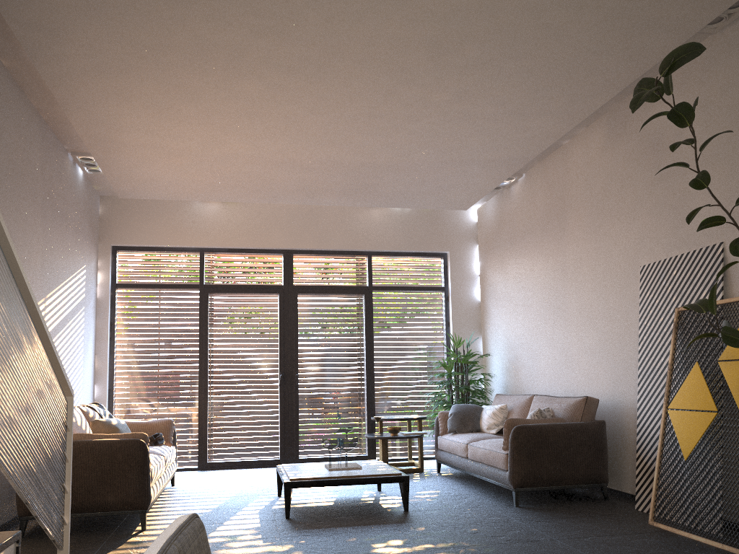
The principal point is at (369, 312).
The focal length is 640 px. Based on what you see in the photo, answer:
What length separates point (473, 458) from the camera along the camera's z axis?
634 cm

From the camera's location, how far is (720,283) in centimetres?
452

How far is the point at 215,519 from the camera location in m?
5.16

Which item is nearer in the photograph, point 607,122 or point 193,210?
point 607,122

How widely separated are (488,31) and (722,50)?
5.68 ft

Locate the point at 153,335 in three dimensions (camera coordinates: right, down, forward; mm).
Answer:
(-2822, 309, 8342)

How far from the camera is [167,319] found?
8.40m

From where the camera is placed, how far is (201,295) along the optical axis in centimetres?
845

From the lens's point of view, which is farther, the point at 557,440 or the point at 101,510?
the point at 557,440

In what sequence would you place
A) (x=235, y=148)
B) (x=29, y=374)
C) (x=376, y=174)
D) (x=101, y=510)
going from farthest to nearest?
(x=376, y=174) → (x=235, y=148) → (x=101, y=510) → (x=29, y=374)

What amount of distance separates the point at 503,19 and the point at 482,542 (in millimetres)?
3456

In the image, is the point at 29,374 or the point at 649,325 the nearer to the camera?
the point at 29,374

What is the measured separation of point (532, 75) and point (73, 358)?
543 centimetres

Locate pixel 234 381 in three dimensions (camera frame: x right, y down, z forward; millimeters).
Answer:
(-1796, 927, 8482)

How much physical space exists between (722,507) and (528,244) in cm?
395

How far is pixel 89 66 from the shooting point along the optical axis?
469cm

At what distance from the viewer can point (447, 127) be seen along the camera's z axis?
594 cm

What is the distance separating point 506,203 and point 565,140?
1631 millimetres

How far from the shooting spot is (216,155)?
6.54m

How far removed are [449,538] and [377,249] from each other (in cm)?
514

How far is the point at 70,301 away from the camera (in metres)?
6.81

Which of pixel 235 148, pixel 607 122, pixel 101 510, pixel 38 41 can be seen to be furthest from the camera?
pixel 235 148

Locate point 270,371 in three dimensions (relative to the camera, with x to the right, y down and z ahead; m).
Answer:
(-1.33, 0.79, 8.59)
